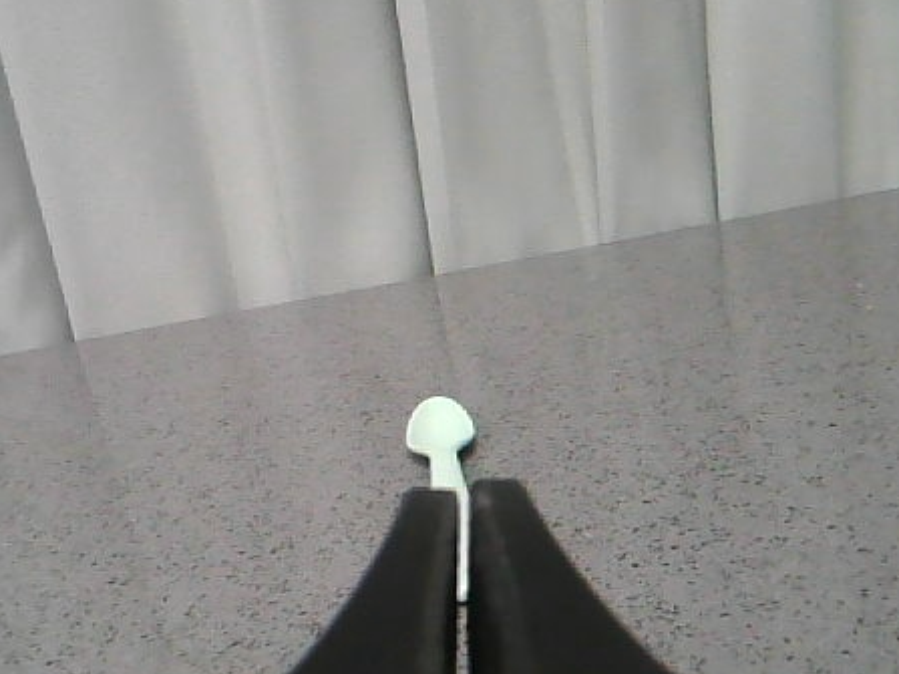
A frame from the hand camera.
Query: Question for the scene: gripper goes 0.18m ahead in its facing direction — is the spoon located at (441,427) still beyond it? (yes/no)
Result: yes
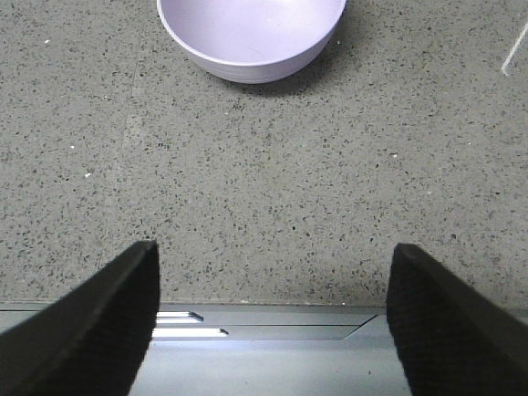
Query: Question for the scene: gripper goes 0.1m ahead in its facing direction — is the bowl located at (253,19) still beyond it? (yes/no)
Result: yes
